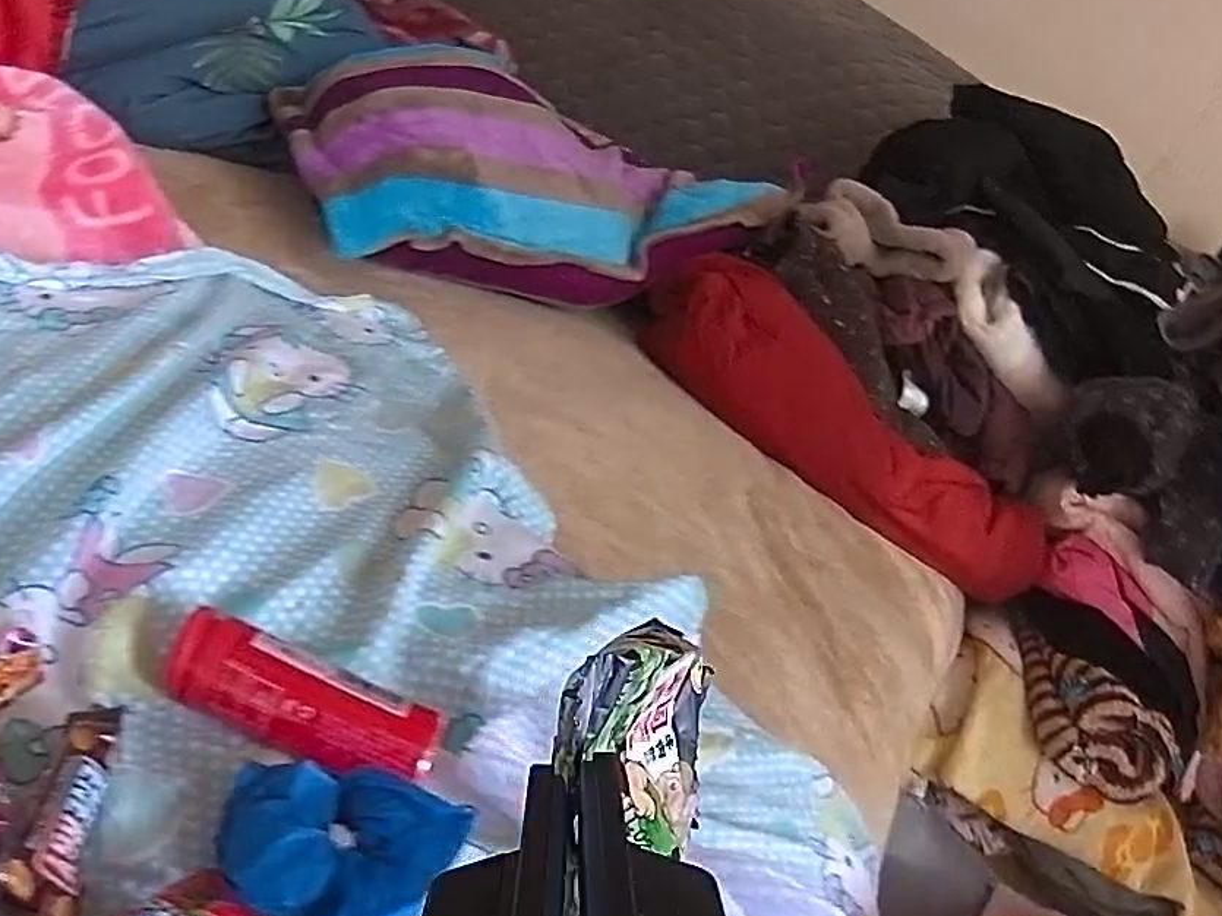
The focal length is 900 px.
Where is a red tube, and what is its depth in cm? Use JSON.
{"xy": [300, 691], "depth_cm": 27.8}
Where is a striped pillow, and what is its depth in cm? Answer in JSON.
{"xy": [505, 179], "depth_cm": 70.6}
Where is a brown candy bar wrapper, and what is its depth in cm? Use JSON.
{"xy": [59, 823], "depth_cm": 20.2}
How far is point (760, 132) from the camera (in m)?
1.37
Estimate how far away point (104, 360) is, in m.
0.36
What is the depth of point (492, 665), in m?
0.36
